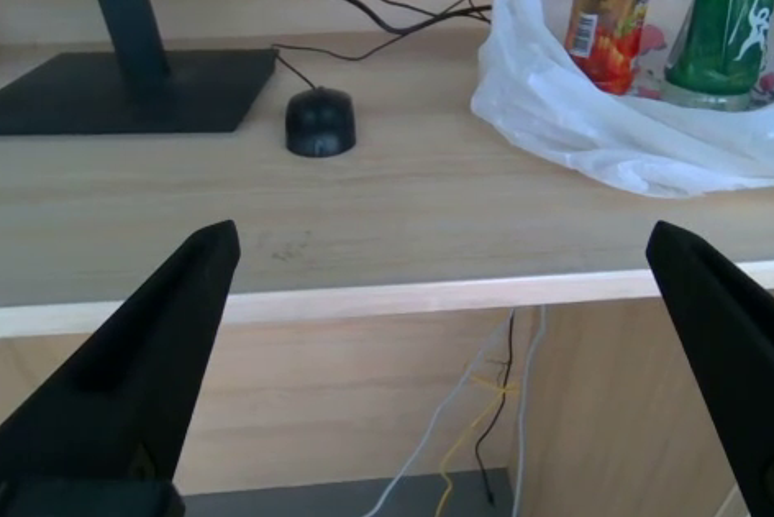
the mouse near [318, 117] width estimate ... 5 centimeters
